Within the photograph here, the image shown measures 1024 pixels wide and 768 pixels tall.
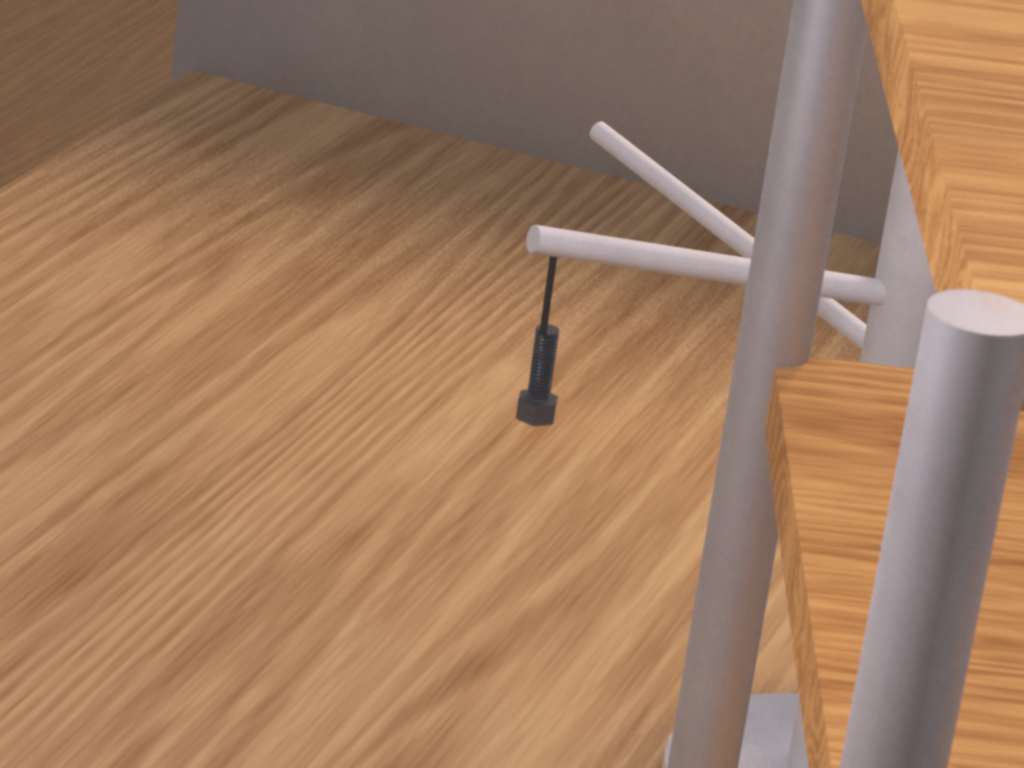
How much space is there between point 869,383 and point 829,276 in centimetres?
25.8

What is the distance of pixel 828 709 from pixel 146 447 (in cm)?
74.3

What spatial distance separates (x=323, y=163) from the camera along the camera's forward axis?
176.1 centimetres

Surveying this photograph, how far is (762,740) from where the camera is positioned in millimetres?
1254

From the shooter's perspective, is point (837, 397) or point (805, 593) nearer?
point (805, 593)

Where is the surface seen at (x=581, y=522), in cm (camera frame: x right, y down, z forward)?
(2.9, 5.7, 142.7)

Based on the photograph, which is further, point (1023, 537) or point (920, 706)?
point (1023, 537)

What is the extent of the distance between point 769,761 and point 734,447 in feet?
1.17

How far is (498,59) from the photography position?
1796 millimetres

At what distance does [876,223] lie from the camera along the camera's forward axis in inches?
68.98

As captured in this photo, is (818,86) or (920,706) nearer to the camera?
(920,706)

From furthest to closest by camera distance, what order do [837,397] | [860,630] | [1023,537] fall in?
[837,397] → [1023,537] → [860,630]

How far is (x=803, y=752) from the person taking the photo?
1.23m

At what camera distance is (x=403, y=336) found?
1577 millimetres

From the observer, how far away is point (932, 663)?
2.010 feet

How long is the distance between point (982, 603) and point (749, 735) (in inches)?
18.80

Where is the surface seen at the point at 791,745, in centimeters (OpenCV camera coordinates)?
(10.0, 12.9, 123.6)

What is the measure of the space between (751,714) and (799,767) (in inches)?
1.72

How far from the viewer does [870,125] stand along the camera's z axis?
173.5 centimetres

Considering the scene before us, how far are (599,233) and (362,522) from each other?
1.178 ft

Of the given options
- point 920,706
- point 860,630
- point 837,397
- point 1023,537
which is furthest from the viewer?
point 837,397

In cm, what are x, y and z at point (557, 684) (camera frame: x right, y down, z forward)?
(1.7, 11.3, 130.2)

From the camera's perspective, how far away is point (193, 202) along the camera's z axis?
1692 millimetres
